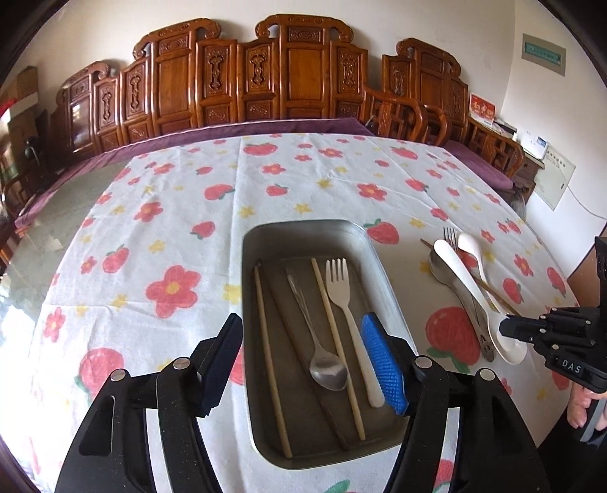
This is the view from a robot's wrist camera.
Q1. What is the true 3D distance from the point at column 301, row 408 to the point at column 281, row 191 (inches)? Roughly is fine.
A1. Somewhere around 12 inches.

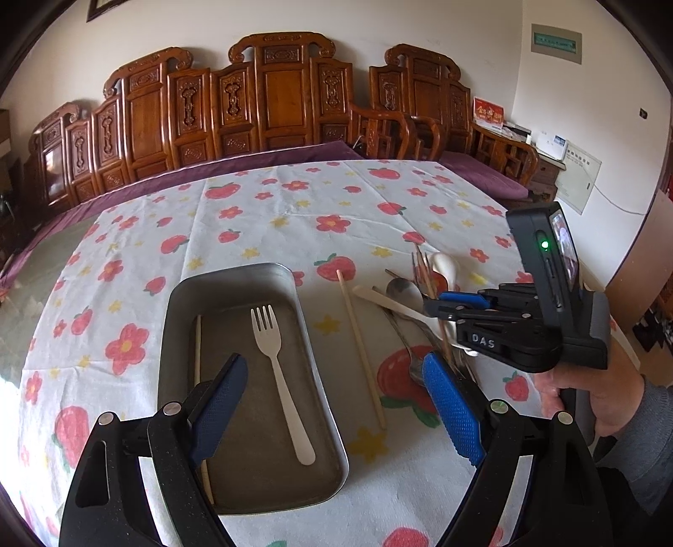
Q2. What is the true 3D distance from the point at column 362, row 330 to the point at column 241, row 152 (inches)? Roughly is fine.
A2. Somewhere around 46 inches.

